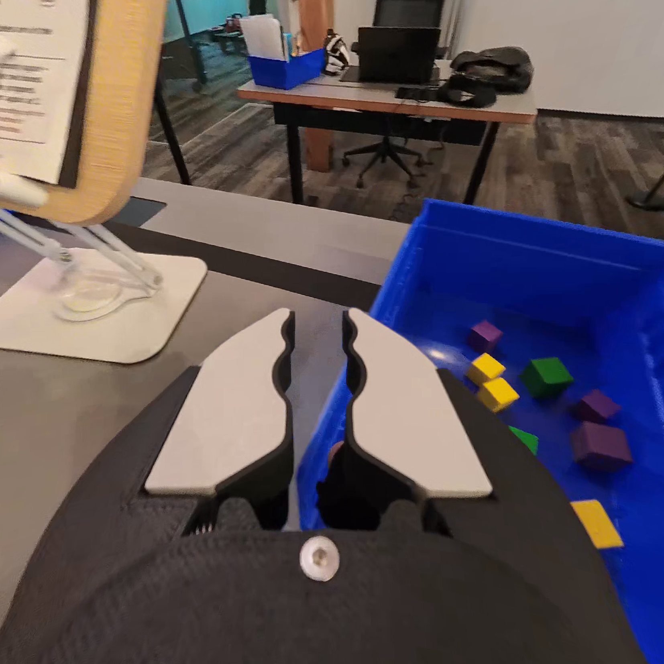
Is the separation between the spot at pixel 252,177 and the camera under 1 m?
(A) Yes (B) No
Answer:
B
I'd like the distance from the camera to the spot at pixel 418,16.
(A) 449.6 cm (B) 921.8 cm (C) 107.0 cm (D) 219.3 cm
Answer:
D
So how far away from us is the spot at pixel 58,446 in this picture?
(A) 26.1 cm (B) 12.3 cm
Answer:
A
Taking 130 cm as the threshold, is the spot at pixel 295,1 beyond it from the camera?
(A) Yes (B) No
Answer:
A
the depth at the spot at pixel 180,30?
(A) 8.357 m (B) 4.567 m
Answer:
B
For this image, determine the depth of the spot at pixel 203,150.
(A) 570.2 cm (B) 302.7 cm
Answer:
B
